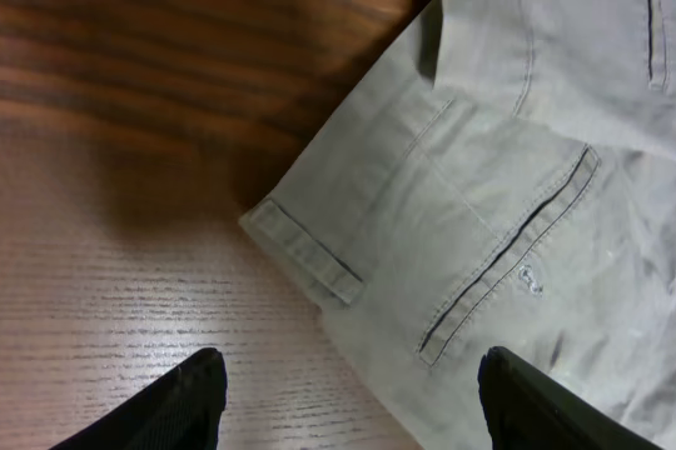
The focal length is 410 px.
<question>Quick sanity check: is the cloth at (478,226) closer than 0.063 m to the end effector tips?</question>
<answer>No.</answer>
